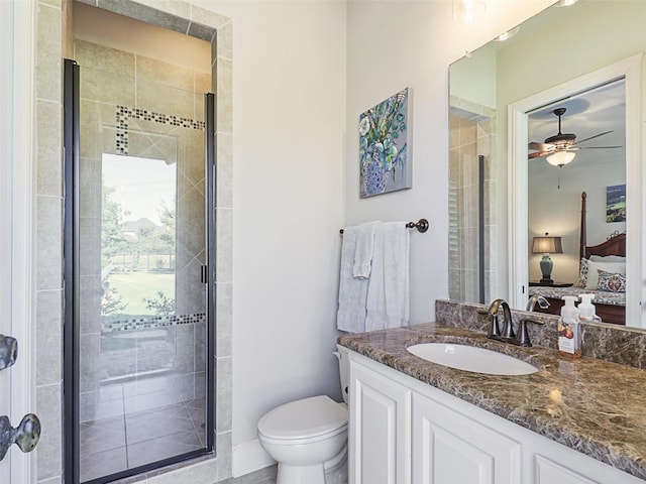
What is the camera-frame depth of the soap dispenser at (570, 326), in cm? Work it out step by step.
Edge pixels: (569, 295), (569, 355)
True size parallel to the image plane ≈ 18.4 cm
Size in pixels = 355 − 295 = 60 px
Focal length ≈ 350 px
Depth = focal length × true size ÷ size in pixels = 350 × 18.4 ÷ 60 = 107.3 cm
